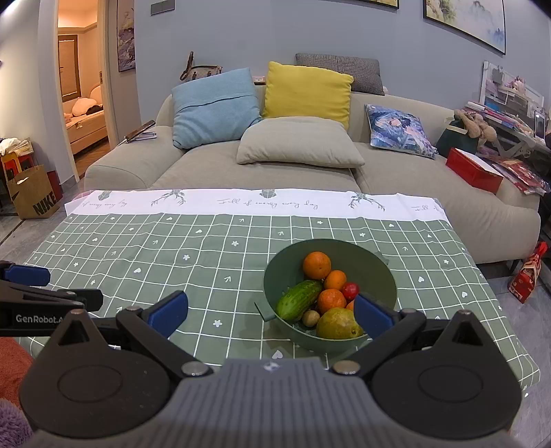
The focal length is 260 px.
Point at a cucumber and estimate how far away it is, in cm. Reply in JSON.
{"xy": [298, 299], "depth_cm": 32.6}
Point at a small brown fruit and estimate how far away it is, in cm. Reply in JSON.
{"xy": [311, 318], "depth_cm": 36.4}
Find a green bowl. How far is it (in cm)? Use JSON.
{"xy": [382, 272], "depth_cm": 37.4}
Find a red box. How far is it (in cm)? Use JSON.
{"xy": [474, 171], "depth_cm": 81.3}
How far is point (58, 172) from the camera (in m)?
1.70
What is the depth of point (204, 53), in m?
1.26
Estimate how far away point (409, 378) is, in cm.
4.7
